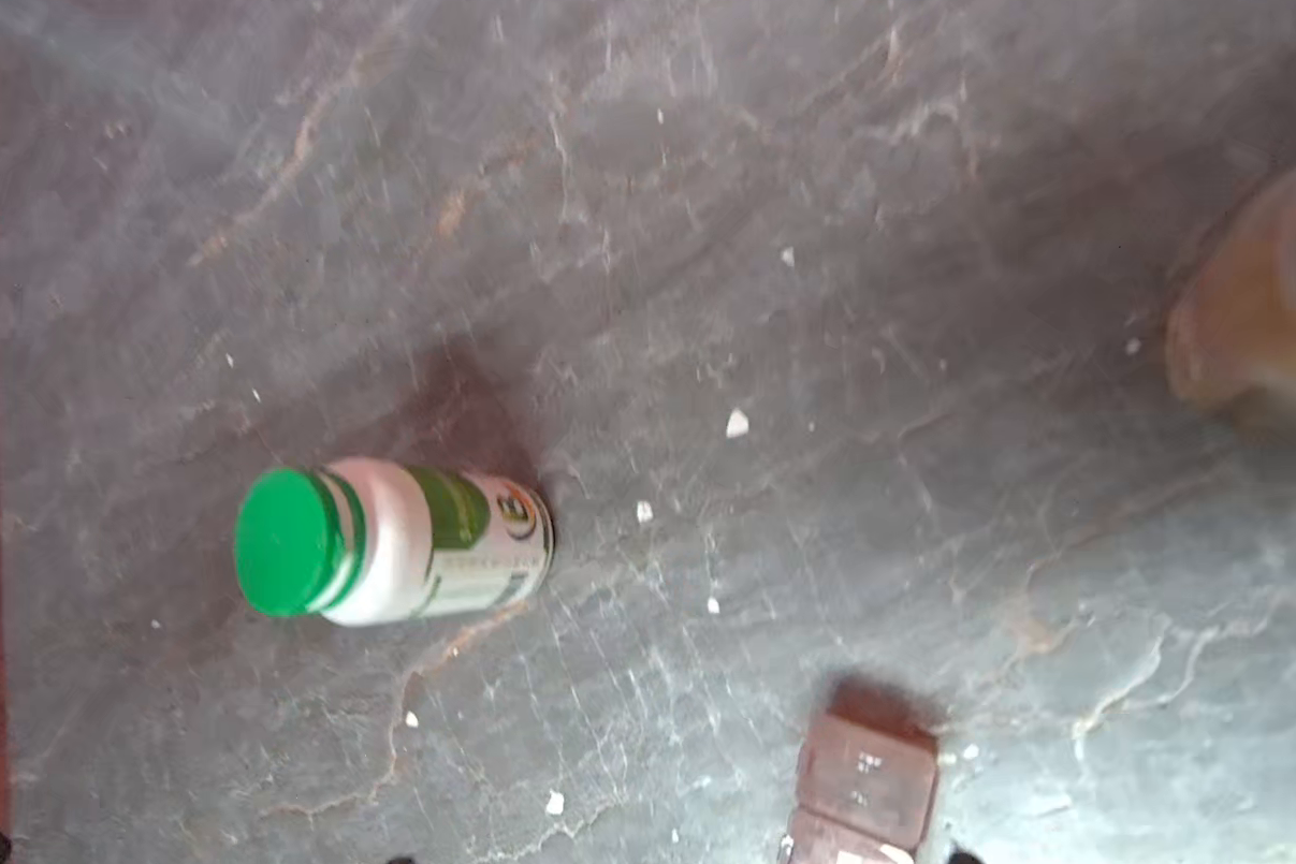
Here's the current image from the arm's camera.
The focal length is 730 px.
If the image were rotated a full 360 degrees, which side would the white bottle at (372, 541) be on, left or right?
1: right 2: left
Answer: 2
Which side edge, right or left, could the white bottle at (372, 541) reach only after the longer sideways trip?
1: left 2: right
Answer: 2
